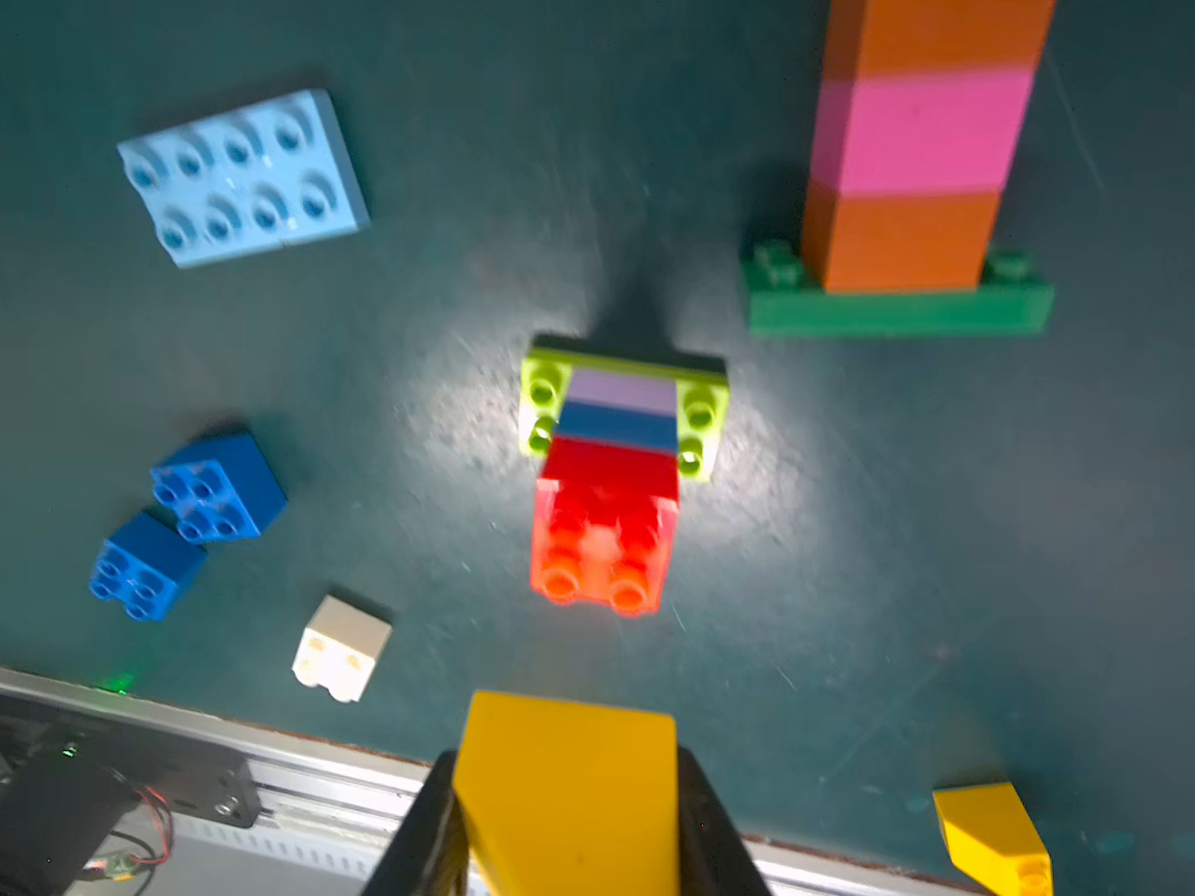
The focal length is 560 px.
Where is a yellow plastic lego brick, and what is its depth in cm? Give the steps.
Position in the image: (567, 772)
Edges: (468, 834), (677, 834)
Span in pixels = 677 - 468 = 209 px
Physical span ≈ 2.8 cm
Depth = focal length * physical span / span in pixels = 560 * 2.8 / 209 = 7.5 cm
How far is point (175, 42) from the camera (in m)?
0.156
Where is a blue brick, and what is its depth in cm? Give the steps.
Position in the image: (216, 487)
Edges: (177, 517), (267, 466)
Span in pixels = sqrt((267 - 177)^2 + (517 - 466)^2) = 103 px
Physical span ≈ 3.8 cm
Depth = focal length * physical span / span in pixels = 560 * 3.8 / 103 = 20.7 cm
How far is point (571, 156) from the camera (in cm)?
15.2
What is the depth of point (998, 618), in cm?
20.0
